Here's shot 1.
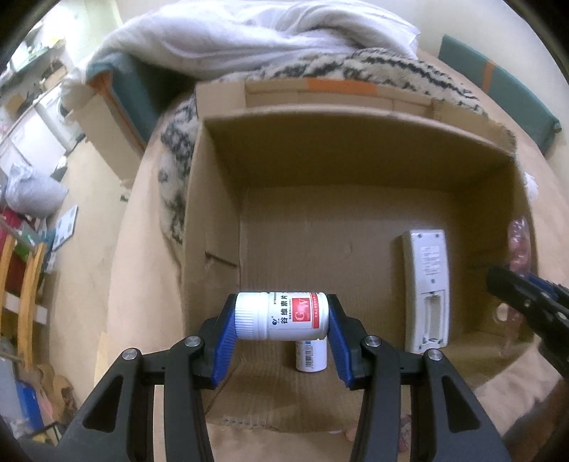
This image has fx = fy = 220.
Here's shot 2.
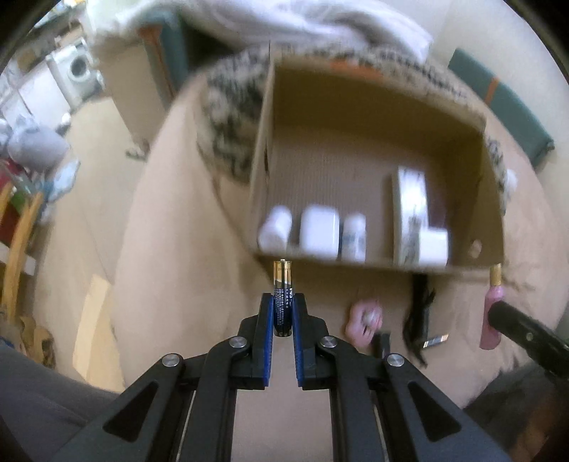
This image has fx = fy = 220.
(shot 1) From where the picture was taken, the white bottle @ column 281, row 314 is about 0.102 m away.
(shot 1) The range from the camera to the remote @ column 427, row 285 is 0.172 m.
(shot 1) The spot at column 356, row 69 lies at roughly 0.260 m from the camera.
